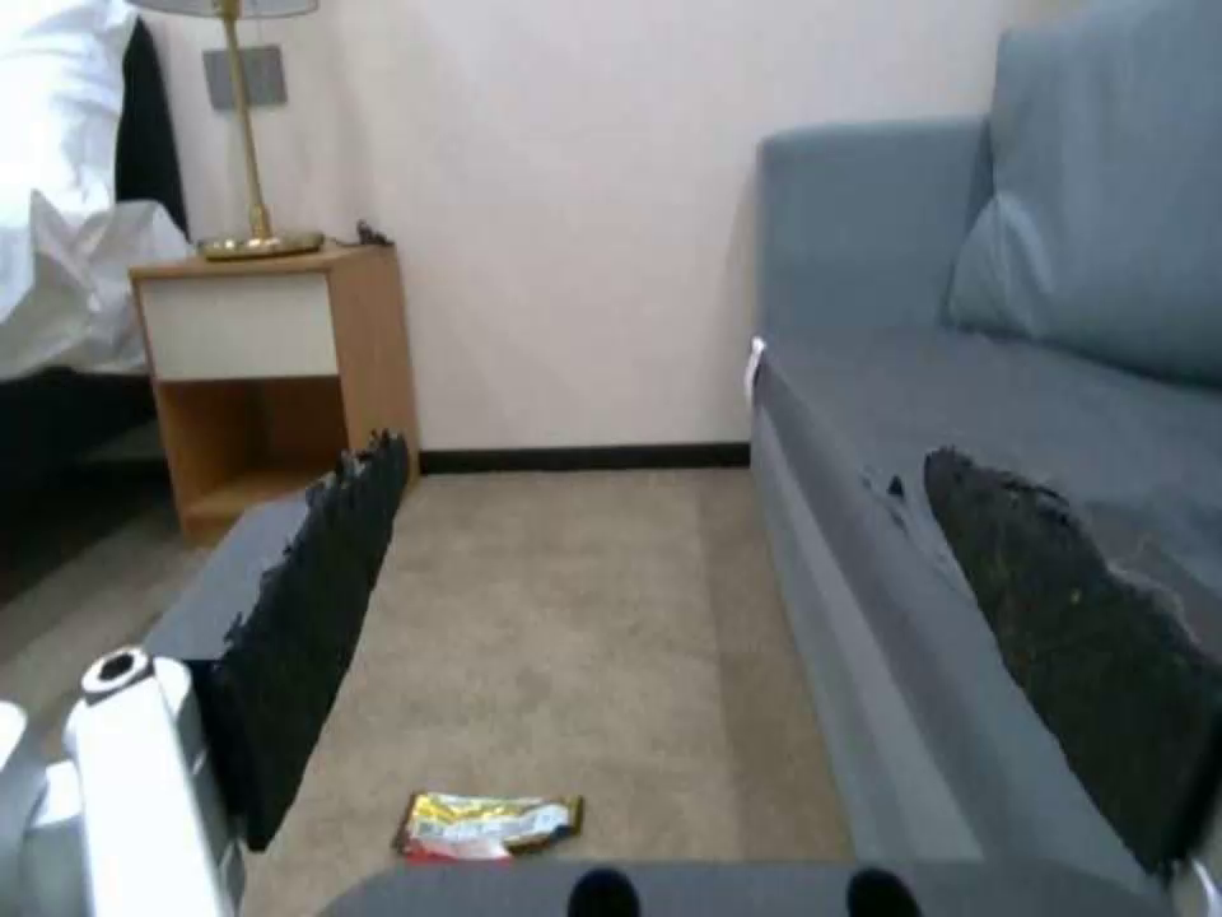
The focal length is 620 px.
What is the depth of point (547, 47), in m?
1.35
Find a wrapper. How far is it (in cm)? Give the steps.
Pixel: (488, 827)
Edge pixels: (403, 825), (578, 830)
Span in the image = √((578 - 403)² + (830 - 825)²) = 175 px
Real span ≈ 19.9 cm
Depth = focal length × real span / span in the image = 620 × 19.9 / 175 = 70.5 cm
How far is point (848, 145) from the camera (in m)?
1.22
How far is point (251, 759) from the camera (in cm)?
7.3
